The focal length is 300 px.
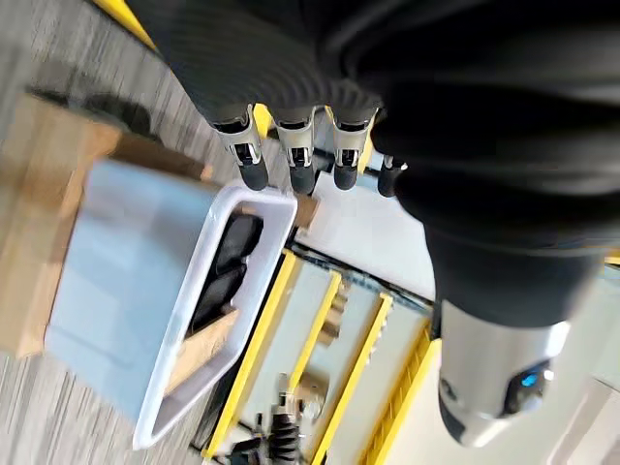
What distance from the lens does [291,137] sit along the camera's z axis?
0.148m

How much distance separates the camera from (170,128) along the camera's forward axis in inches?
28.99

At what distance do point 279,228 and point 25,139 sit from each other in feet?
1.497

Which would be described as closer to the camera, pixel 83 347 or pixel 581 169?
pixel 581 169

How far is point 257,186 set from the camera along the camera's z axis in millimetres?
178

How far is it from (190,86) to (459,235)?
0.082 meters

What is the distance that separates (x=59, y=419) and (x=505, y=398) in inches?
39.31

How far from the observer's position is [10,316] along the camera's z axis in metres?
0.449

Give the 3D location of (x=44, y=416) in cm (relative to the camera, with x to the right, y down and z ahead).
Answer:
(-61.1, 36.9, 67.4)

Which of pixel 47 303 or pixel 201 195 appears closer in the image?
pixel 201 195

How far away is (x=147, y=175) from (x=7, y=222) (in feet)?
0.755

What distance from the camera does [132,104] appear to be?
0.618 m

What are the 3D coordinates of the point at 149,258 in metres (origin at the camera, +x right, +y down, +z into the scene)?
(-0.222, 0.010, 0.405)

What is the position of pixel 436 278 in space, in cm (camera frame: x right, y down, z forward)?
(2.9, 0.7, 7.4)

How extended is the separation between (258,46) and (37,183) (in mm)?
521

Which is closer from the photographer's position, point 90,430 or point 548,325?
point 548,325

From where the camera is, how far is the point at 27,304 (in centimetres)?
44.0

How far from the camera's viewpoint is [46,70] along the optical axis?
0.453 metres

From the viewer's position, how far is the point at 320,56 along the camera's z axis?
2.44 inches

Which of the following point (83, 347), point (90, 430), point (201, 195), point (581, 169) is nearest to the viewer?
point (581, 169)

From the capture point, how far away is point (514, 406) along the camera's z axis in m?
0.072

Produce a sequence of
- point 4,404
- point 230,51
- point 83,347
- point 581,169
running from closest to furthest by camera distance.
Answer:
point 581,169
point 230,51
point 83,347
point 4,404

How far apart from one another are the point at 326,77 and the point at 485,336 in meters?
0.070
